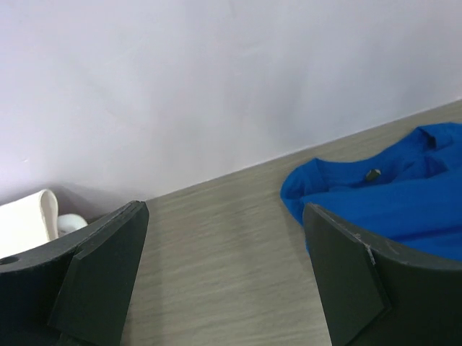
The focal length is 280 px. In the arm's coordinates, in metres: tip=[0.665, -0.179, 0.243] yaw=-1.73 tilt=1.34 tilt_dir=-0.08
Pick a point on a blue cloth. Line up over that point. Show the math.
Blue cloth: at (411, 205)
Going straight down, the gripper lands at: (287, 265)
Gap right in the image ≈ 0.125 m
Gap up in the image ≈ 0.033 m
Image right, in the arm's axes = (cos(yaw), sin(yaw)) = (cos(-1.73), sin(-1.73)) = (-0.159, -0.987)
Image up, in the arm's axes = (-sin(yaw), cos(yaw)) = (0.987, -0.159)
Move = gap right × image right + gap up × image up = 0.125 × (-0.159, -0.987) + 0.033 × (0.987, -0.159) = (0.013, -0.129) m
New position = tip + move = (0.665, -0.179) + (0.013, -0.129) = (0.678, -0.308) m
Distance to move = √(0.013² + (-0.129)²) = 0.130 m
Lined up to begin with (within 0.02 m)? 0.130 ≥ 0.02, so no
